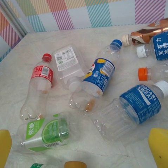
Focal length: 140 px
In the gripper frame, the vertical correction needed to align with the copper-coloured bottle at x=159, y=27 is 1.9 in up.
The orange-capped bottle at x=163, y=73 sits 10.1 in from the gripper's fingertips.
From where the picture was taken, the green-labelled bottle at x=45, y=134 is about 10.4 in away.
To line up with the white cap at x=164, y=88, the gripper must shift right.
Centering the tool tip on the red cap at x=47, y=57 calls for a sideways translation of 4.1 in left.
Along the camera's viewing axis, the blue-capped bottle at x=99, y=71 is 12.5 in out.
